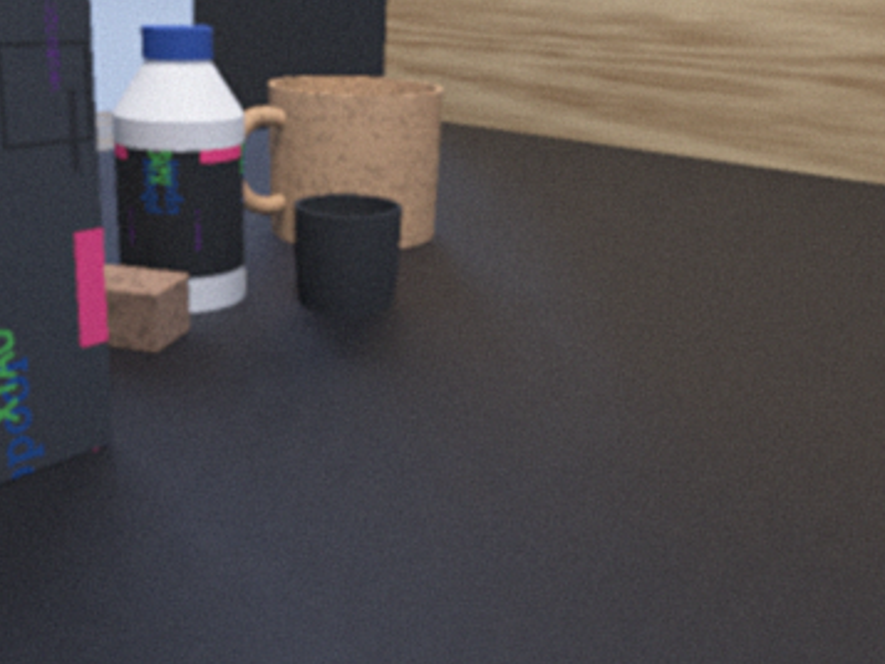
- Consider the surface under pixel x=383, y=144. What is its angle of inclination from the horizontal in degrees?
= 89
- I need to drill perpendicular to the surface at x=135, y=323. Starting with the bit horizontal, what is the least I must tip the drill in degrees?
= 0
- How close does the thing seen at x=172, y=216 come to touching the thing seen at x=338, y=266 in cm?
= 2
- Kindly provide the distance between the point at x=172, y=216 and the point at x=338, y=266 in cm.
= 7
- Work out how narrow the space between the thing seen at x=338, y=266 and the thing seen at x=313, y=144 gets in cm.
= 6
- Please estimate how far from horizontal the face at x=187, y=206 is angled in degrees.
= 90
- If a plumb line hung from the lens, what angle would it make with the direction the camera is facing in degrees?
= 71
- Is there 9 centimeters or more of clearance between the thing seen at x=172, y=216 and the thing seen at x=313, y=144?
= No.
